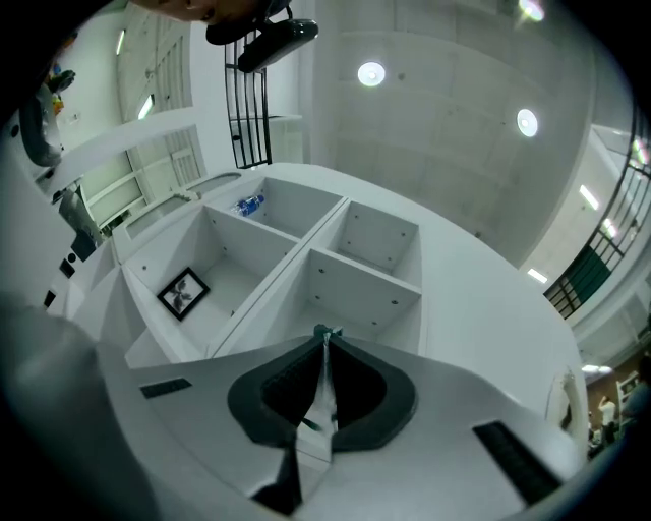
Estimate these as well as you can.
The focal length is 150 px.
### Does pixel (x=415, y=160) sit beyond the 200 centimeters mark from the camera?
yes

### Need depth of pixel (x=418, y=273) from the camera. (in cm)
34.0

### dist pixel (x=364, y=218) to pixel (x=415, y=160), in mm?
3526

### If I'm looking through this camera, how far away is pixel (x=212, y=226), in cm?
47.2

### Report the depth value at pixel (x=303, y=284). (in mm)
386

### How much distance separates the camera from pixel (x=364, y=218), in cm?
55.0

